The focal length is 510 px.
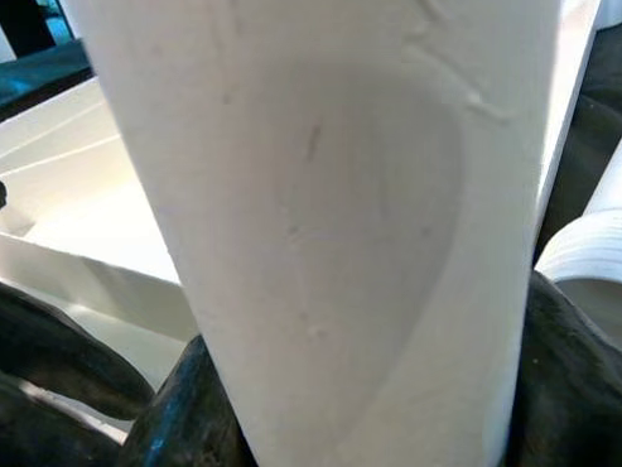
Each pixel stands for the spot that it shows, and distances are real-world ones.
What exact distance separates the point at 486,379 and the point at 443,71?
3.3cm

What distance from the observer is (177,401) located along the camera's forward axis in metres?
0.06

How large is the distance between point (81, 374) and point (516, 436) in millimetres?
138

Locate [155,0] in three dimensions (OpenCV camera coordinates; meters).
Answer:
(-0.014, -0.021, 0.046)

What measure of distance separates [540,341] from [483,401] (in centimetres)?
1.2

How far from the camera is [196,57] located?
0.05 metres

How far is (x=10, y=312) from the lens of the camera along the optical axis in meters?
0.16

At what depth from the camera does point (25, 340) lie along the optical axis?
0.524 ft

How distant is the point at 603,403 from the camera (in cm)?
5.5

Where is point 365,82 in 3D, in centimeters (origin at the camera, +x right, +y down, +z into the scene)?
(0.5, -1.4, 4.7)

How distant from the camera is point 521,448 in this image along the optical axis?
0.06 m

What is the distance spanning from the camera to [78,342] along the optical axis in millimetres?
164

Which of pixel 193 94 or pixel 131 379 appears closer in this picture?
pixel 193 94

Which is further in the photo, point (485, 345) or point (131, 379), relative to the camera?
point (131, 379)

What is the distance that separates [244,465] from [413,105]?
0.146ft

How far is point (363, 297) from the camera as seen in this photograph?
50 millimetres

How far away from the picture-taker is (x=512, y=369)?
5.9 centimetres

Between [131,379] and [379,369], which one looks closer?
[379,369]

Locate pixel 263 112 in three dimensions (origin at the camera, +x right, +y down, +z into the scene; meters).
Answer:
(-0.004, -0.011, 0.048)

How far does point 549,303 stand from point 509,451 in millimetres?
20

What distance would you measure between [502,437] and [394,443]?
0.02m
